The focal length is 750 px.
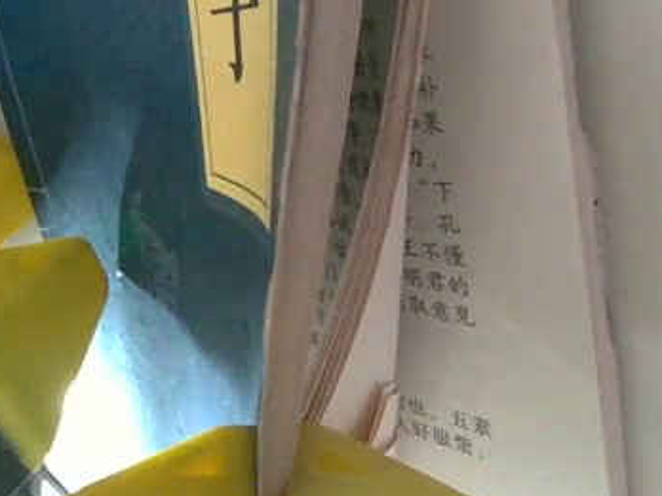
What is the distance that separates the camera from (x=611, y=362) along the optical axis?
0.108 m

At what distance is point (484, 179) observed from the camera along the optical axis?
10.2 cm

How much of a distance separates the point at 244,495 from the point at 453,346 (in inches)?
2.10

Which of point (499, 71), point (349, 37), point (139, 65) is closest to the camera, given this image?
point (349, 37)

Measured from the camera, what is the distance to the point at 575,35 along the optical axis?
9.0cm

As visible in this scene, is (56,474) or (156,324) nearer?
(156,324)

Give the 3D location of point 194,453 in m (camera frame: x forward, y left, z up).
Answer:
(0.083, 0.015, -0.023)

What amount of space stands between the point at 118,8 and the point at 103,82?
0.017 metres

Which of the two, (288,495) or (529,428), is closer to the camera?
(288,495)

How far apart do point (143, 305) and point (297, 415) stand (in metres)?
0.077

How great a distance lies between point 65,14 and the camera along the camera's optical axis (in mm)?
127

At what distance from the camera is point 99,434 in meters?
0.205

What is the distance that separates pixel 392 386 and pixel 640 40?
64 mm

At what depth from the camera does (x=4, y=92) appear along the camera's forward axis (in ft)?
0.523

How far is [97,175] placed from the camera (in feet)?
0.468

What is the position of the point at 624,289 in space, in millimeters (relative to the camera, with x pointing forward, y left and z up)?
(101, -38, -5)

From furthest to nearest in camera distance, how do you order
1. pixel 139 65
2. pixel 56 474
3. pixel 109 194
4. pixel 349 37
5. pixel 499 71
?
pixel 56 474, pixel 109 194, pixel 139 65, pixel 499 71, pixel 349 37

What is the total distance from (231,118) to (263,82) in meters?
0.010

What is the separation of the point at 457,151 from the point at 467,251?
0.052 feet

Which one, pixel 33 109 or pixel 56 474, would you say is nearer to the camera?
pixel 33 109

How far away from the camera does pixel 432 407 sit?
5.05 inches

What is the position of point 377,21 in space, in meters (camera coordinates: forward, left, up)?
(0.086, -0.005, 0.026)

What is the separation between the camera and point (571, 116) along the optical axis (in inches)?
3.69
